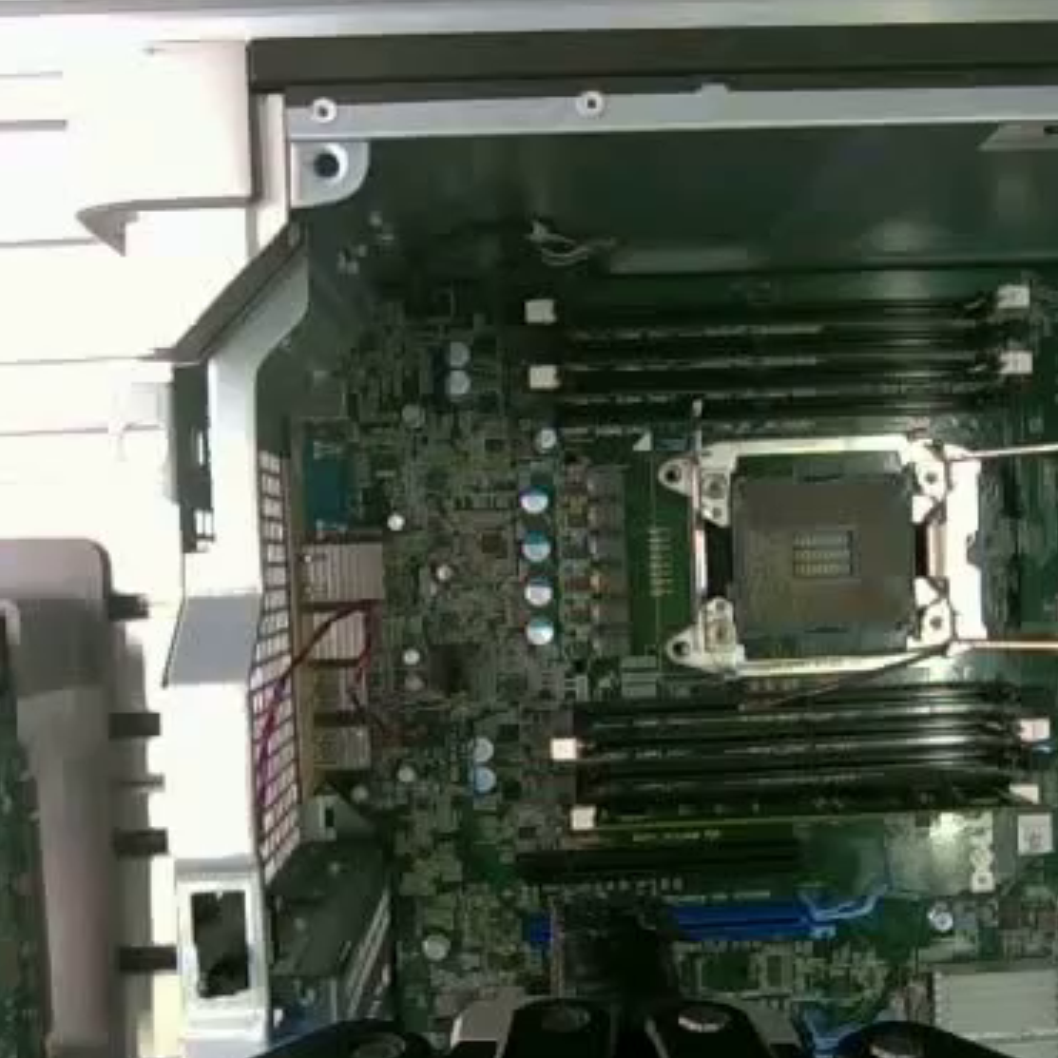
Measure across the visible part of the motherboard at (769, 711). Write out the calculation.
True size ≈ 23.5 cm
Endpoints: (769, 278), (769, 1005)
Size in the image = 1005 - 278 = 727 px
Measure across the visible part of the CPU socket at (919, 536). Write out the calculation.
True size ≈ 6.7 cm
Endpoints: (916, 440), (923, 648)
Size in the image = sqrt((923 - 916)^2 + (648 - 440)^2) = 208 px
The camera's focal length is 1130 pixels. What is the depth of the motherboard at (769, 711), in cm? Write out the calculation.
Distance from the camera = focal length * true size / size in the image = 1130 * 23.5 / 727 = 36.5 cm
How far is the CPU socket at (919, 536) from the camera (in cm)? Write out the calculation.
Distance from the camera = focal length * true size / size in the image = 1130 * 6.7 / 208 = 36.4 cm
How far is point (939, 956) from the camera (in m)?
0.37
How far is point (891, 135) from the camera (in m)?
0.22
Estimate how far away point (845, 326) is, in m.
0.36
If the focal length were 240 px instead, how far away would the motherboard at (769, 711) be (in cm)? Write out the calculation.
Distance from the camera = focal length * true size / size in the image = 240 * 23.5 / 727 = 7.8 cm
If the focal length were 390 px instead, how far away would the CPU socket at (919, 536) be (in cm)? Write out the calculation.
Distance from the camera = focal length * true size / size in the image = 390 * 6.7 / 208 = 12.6 cm
